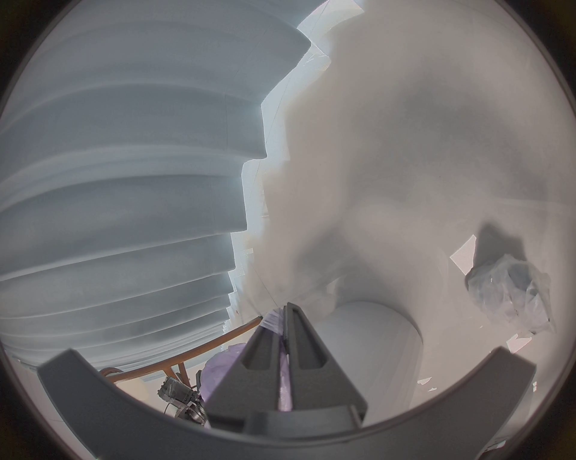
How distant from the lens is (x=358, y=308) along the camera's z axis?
21.1cm

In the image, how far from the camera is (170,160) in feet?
0.876

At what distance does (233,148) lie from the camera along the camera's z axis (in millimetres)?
280

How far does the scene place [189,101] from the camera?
19.0 cm

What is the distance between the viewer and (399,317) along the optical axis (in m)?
0.172

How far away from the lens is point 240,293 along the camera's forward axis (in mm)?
657

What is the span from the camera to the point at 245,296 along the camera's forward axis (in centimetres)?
61.7

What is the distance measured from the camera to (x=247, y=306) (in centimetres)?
62.8

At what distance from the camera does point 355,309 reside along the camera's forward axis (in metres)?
0.213
